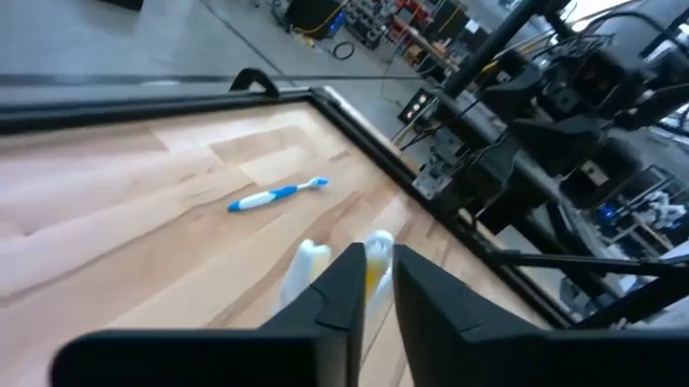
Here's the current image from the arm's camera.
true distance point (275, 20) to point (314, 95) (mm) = 3940
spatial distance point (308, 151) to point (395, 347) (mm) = 336
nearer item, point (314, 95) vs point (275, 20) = point (314, 95)
